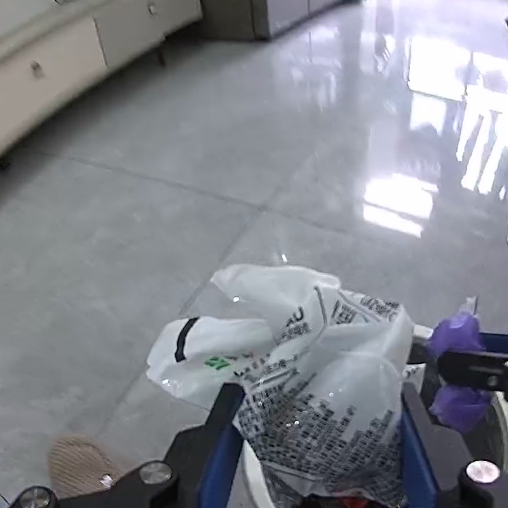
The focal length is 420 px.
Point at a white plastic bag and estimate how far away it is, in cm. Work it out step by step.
Location: (321, 361)
Edges: (270, 470), (296, 267)
Apparent span = sqrt((296 - 270)^2 + (470 - 267)^2) = 205 px
Actual span: about 6.5 cm
Distance from the camera = focal length * actual span / apparent span = 420 * 6.5 / 205 = 13.3 cm
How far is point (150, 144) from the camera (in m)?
1.114
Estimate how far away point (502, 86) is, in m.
1.364
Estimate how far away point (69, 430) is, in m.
0.596
